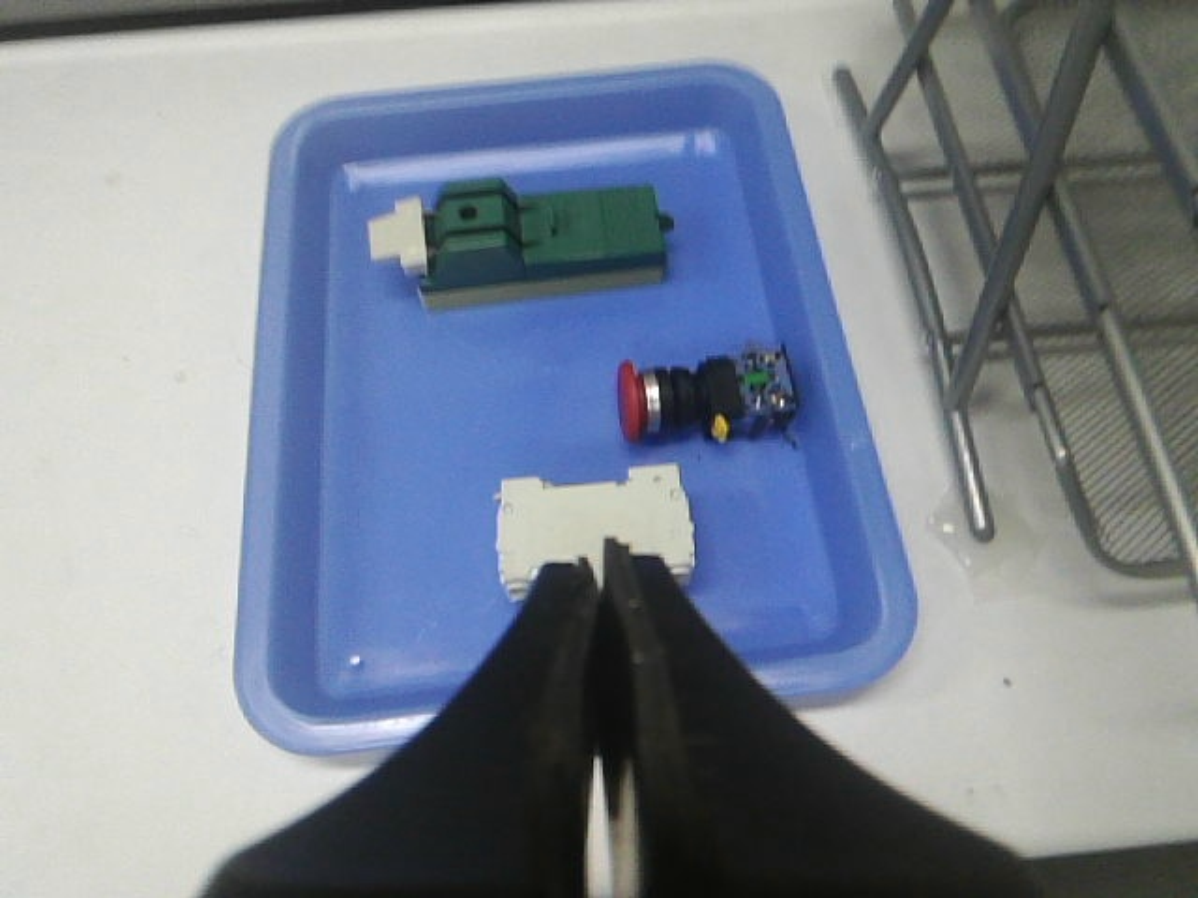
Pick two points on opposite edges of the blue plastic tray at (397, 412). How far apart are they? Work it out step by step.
Real size ≈ 26.0 cm
Edges: (251, 435), (848, 366)
Size in pixels = √((848 - 251)² + (435 - 366)²) = 601 px
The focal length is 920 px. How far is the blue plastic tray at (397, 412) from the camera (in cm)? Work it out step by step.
Distance from the camera = focal length · real size / size in pixels = 920 · 26.0 / 601 = 39.8 cm
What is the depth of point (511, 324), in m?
0.45
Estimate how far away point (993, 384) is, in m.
0.43
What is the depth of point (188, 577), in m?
0.40
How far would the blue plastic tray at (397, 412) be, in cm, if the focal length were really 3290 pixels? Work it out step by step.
Distance from the camera = focal length · real size / size in pixels = 3290 · 26.0 / 601 = 142.3 cm
